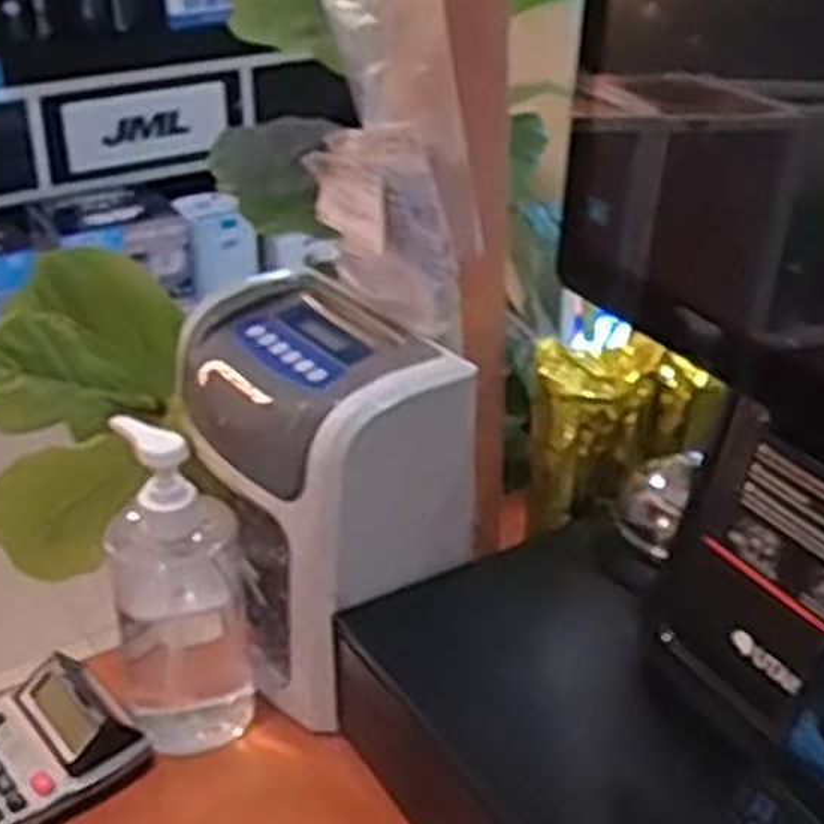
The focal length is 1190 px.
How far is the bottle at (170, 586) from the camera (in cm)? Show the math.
Opposite edges: (151, 424), (196, 754)
Real size ≈ 18.8 cm
Size in pixels = √((196 − 151)² + (754 − 424)²) = 333 px
Distance from the camera = focal length × real size / size in pixels = 1190 × 18.8 / 333 = 67.2 cm
